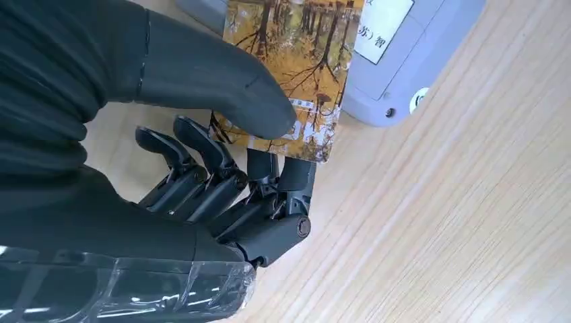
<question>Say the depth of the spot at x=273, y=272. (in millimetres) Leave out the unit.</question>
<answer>207</answer>
